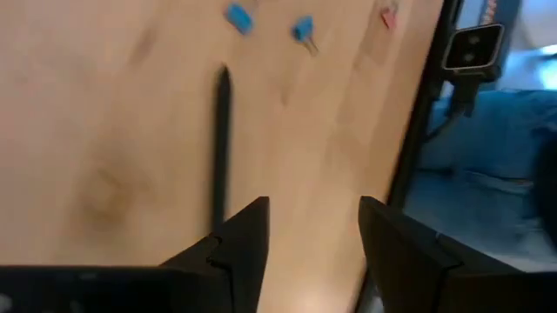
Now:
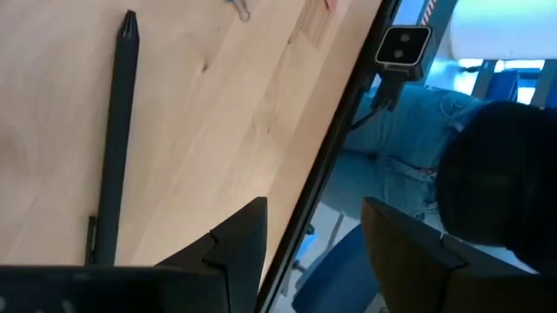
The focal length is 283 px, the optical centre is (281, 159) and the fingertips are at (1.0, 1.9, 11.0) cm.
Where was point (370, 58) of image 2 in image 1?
[437, 67]
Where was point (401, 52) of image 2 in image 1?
[472, 55]
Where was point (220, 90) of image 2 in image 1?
[298, 120]
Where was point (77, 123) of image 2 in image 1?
[190, 162]
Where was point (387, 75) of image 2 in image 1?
[459, 80]
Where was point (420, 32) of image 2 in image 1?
[490, 31]
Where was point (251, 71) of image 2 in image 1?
[323, 99]
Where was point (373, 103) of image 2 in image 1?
[447, 110]
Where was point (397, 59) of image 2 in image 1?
[468, 63]
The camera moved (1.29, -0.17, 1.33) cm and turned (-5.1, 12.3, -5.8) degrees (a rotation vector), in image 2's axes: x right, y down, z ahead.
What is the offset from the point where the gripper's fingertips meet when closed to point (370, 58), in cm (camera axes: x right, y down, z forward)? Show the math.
In image 1: (437, 67)
Lens distortion: small
With the camera's turn undone = (437, 67) rotated by (5.1, -12.3, 5.8) degrees = (377, 61)
Disparity in x = 377 - 370 = 7 px, too small to triangulate
Estimated depth ≈ 29.6 cm
Right of the camera = (x - centre x) × depth / focal length = (370 - 281) × 29.6 / 283 = 9.3 cm
Down from the camera = (y - centre y) × depth / focal length = (58 - 159) × 29.6 / 283 = -10.6 cm
Offset = (right, down, depth) - fingertips = (9.3, -10.6, 29.6) - (1.0, 1.9, 11.0) = (8.3, -12.5, 18.6) cm
Between the fingers? no
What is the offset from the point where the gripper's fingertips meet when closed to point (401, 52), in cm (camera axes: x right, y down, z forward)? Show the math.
In image 1: (472, 55)
Lens distortion: small
With the camera's turn undone = (472, 55) rotated by (5.1, -12.3, 5.8) degrees = (408, 55)
Disparity in x = 408 - 401 = 7 px, too small to triangulate
Estimated depth ≈ 27.7 cm
Right of the camera ≈ 11.9 cm
Down from the camera ≈ -10.6 cm
Offset = (right, down, depth) - fingertips = (11.9, -10.6, 27.7) - (1.0, 1.9, 11.0) = (10.9, -12.5, 16.7) cm
Between the fingers? no
